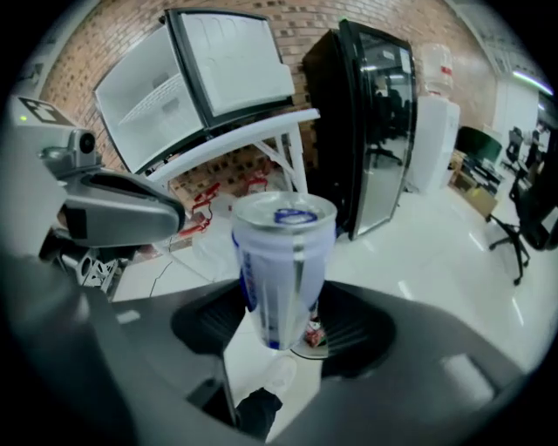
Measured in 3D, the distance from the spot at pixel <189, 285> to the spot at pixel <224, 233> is 74 cm.
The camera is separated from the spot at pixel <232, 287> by 8 cm.
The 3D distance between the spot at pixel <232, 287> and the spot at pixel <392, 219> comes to 111 cm.
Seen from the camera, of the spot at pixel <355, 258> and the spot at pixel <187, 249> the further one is the spot at pixel <187, 249>.
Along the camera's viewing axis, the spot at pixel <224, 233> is 54 cm out.
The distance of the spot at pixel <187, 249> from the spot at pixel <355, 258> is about 151 cm.
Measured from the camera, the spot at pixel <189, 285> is 85 cm away.
